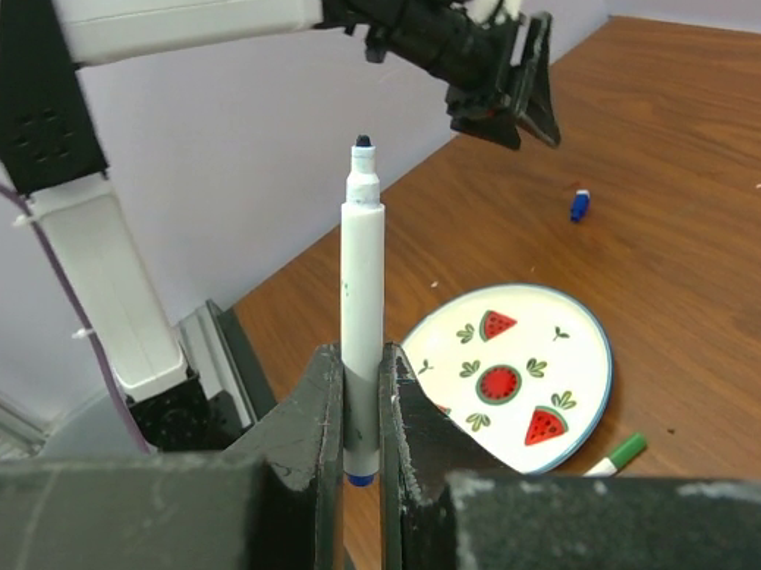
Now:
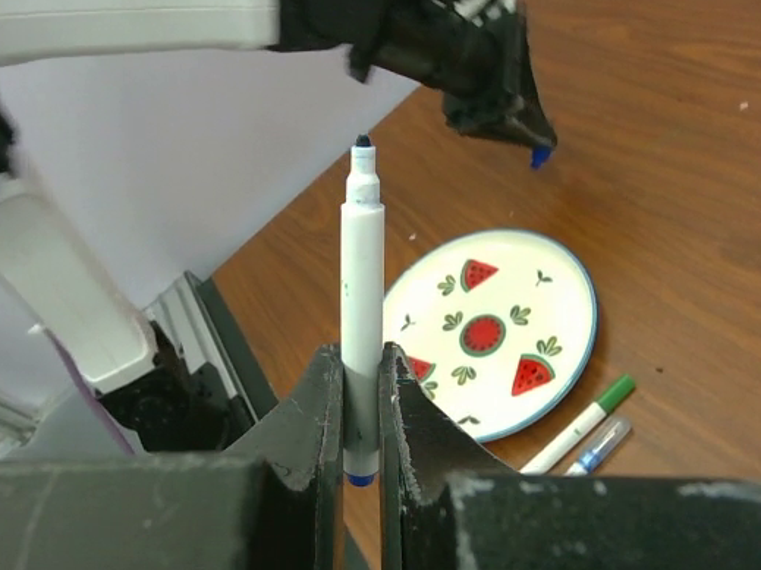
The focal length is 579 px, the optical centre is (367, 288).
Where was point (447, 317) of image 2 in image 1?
[465, 364]
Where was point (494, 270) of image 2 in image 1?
[513, 322]
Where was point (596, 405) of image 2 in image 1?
[607, 460]
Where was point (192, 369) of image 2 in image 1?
[209, 396]
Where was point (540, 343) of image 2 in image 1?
[554, 396]
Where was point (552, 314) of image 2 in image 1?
[567, 369]
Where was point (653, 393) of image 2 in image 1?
[664, 453]
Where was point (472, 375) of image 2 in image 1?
[487, 423]
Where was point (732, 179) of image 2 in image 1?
[747, 254]
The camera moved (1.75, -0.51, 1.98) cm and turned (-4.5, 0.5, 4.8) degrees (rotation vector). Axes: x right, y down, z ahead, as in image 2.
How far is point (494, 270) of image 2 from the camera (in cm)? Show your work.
Match in image 1: (513, 322)
Lens distortion: small
Corrected for the turn = (513, 322) rotated by (4.5, -0.5, -4.8) degrees = (508, 264)
Disparity in x = 508 - 494 = 14 px
Pixels from centre = 508 - 367 = 141 px
Depth = (focal length × move right - pixels from centre × move ahead) / disparity = (579 × 1.75 - 141 × 1.98) / 14 = (1013.25 - 279.18) / 14 = 734.07 / 14 = 52.4 cm
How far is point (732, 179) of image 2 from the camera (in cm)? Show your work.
Match in image 1: (747, 254)
Lens distortion: small
Corrected for the turn = (747, 254) rotated by (4.5, -0.5, -4.8) degrees = (737, 177)
Disparity in x = 737 - 732 = 5 px, too small to triangulate
Estimated depth ≈ 46.4 cm
